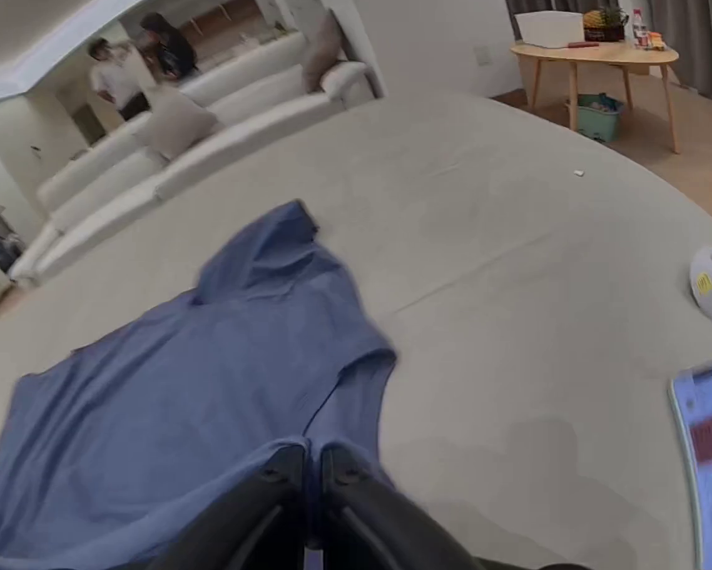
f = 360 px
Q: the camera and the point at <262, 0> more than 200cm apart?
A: yes
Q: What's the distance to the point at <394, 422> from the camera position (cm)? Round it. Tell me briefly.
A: The point at <394, 422> is at a depth of 26cm.
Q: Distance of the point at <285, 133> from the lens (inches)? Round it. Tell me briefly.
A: The point at <285, 133> has a depth from the camera of 68in.
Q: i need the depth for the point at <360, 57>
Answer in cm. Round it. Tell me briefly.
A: The distance from the camera to the point at <360, 57> is 165cm.
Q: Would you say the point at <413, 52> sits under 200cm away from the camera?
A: yes
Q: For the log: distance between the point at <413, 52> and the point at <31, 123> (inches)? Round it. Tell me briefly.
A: A straight line from the point at <413, 52> to the point at <31, 123> would be 234in long.
